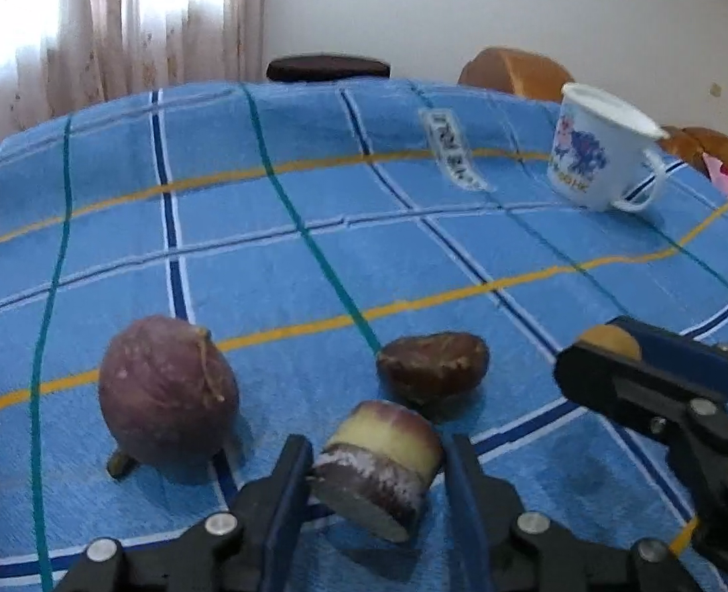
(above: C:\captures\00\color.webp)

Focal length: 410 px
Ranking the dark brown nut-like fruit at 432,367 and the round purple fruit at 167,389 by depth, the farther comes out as the dark brown nut-like fruit.
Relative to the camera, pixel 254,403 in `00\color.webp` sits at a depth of 15 centimeters.
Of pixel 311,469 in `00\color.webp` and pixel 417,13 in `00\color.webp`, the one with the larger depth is pixel 417,13 in `00\color.webp`.
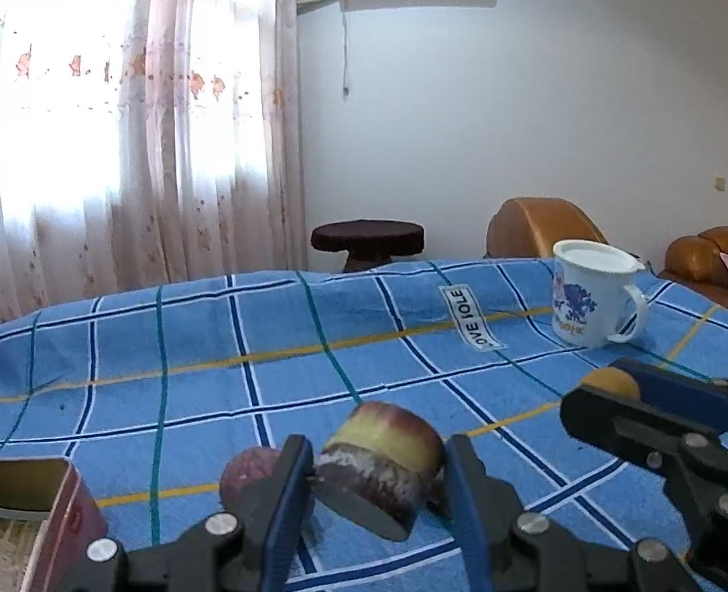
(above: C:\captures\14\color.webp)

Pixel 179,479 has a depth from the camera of 22 centimeters.
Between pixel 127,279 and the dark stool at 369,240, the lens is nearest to pixel 127,279.
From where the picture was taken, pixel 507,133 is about 224 centimeters away.
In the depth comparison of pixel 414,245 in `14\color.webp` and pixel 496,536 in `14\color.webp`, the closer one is pixel 496,536 in `14\color.webp`.
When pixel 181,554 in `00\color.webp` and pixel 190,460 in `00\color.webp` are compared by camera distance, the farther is pixel 190,460 in `00\color.webp`.
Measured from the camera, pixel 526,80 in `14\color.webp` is 211 centimeters away.
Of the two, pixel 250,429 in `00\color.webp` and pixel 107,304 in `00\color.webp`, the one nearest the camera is pixel 250,429 in `00\color.webp`.
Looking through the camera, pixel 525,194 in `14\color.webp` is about 233 centimeters away.
